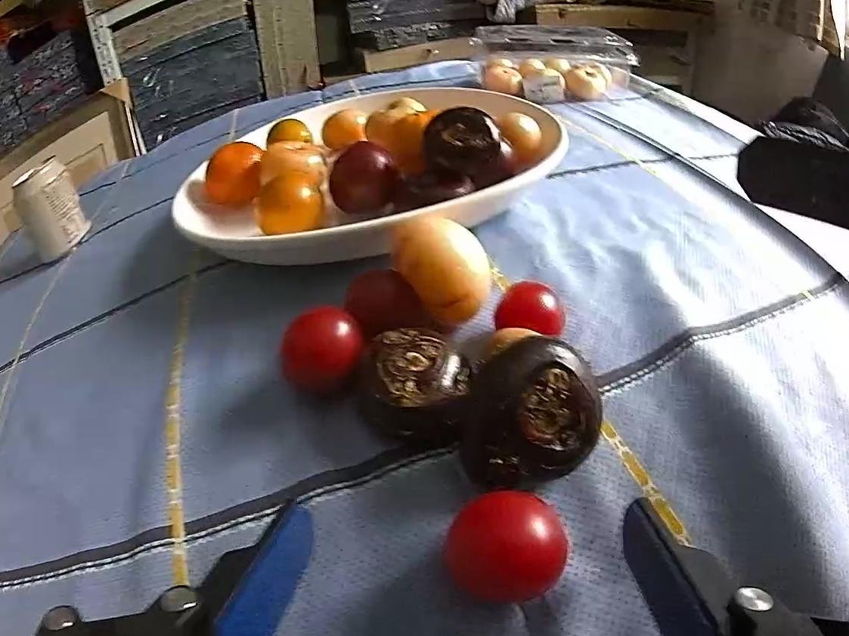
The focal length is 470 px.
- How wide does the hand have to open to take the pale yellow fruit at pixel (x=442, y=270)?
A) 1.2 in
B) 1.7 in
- B
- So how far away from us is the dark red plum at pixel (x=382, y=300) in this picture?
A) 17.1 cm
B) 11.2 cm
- A
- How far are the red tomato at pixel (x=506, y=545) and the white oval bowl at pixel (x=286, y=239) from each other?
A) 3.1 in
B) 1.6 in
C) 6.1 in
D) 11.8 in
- C
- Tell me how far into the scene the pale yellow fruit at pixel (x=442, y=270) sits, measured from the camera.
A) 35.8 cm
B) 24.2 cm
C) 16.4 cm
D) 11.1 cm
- C
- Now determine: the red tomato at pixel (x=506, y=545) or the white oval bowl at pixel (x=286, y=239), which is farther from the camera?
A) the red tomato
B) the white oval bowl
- B
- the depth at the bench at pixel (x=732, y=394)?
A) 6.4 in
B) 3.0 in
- A
